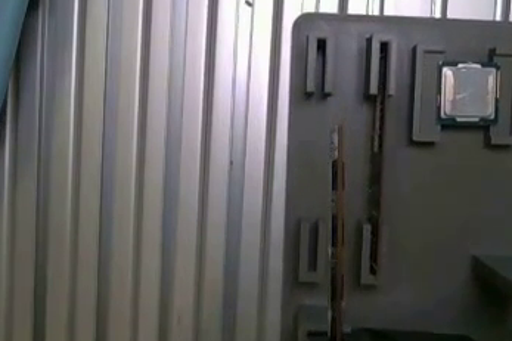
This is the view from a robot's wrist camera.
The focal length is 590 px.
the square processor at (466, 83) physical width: 34 millimeters
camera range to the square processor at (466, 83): 340 millimeters
